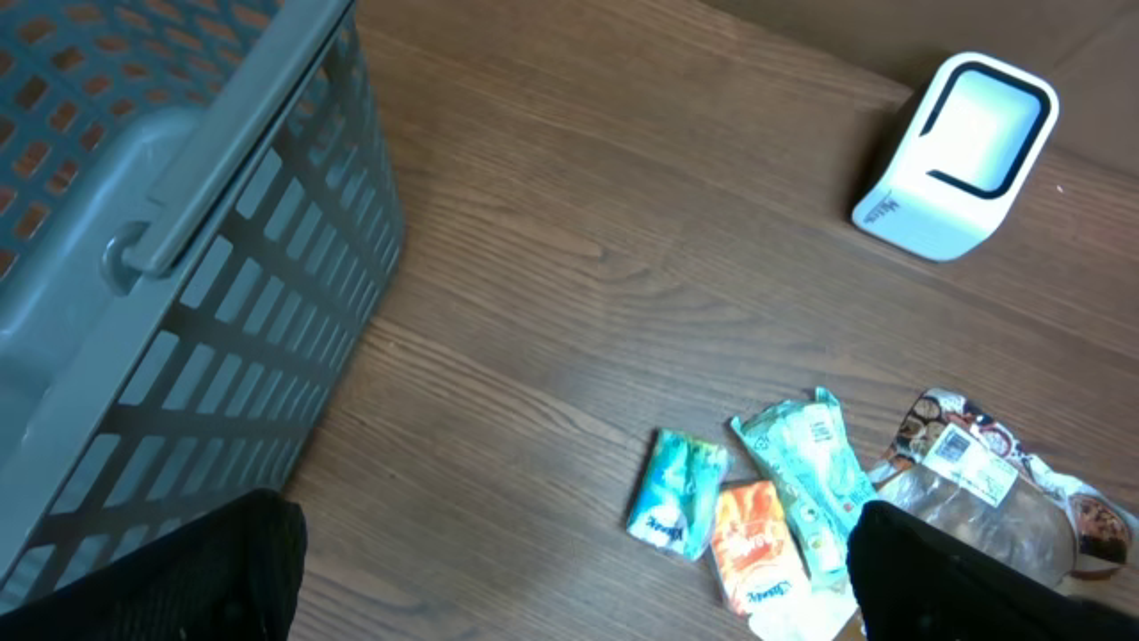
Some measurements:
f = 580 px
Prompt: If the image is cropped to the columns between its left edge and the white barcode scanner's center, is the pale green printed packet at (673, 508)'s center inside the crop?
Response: Yes.

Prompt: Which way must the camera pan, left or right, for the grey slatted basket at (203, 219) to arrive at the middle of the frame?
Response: Left.

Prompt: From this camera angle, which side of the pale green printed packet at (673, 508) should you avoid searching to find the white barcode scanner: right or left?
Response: Left.

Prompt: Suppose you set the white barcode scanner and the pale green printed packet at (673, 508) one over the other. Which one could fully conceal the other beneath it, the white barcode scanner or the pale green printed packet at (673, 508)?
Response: The white barcode scanner.

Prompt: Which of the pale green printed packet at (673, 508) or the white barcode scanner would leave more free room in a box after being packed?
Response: The pale green printed packet.

